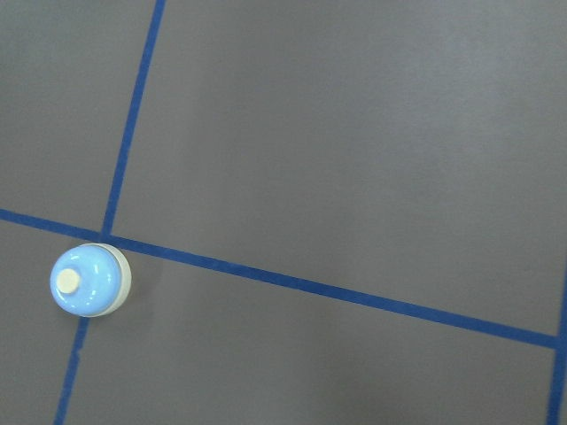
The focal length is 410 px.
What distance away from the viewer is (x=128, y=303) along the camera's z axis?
36.7 centimetres

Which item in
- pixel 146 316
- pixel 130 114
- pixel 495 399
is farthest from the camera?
pixel 130 114

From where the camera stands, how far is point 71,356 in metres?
0.37

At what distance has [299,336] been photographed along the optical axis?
0.34 metres

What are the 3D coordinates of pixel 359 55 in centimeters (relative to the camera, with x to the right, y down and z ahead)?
(6.8, -14.0, 36.6)

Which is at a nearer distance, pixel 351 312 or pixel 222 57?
pixel 351 312

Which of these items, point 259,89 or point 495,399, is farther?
point 259,89

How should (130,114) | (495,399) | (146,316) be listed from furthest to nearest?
1. (130,114)
2. (146,316)
3. (495,399)

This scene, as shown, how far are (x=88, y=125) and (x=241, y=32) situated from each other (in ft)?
0.57

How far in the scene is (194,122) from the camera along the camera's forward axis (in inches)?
14.96

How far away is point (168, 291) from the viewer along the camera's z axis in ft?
1.19

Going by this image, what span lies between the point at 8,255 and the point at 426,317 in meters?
0.39

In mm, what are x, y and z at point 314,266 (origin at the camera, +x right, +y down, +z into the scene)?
(27, 47, 349)

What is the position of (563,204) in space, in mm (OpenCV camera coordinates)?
(225, -5, 328)

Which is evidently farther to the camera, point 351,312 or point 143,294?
point 143,294

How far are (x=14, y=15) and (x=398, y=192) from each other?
1.410 feet

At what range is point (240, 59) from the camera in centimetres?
38.2

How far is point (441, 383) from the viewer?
0.33m

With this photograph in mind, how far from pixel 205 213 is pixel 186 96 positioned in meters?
0.11

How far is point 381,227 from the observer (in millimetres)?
345

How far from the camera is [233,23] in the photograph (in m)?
0.39

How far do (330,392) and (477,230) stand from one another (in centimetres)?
17.9

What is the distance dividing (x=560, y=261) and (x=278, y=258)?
22.6cm
